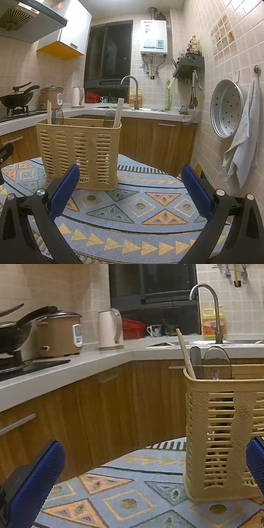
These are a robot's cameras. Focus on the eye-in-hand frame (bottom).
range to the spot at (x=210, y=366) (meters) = 0.25
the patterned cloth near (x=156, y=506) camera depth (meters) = 0.24
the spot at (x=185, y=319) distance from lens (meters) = 1.58
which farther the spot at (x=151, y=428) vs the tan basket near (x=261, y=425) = spot at (x=151, y=428)
